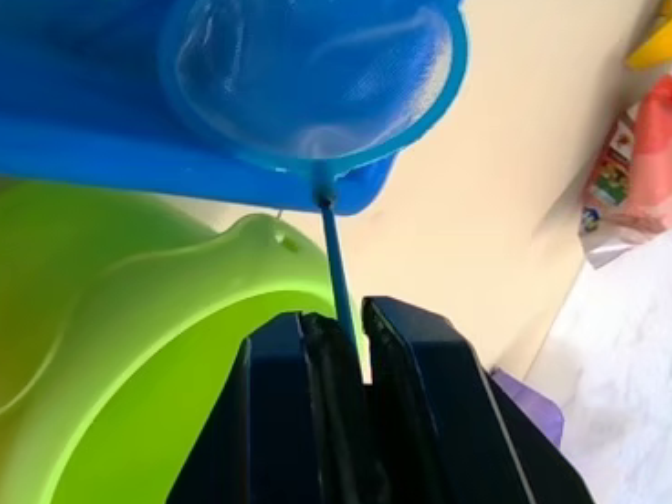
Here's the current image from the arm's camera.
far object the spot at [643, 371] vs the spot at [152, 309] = spot at [643, 371]
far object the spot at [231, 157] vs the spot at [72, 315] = spot at [231, 157]
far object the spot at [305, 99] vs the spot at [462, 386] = spot at [305, 99]
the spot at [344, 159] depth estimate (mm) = 170
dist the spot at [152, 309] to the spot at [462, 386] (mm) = 94
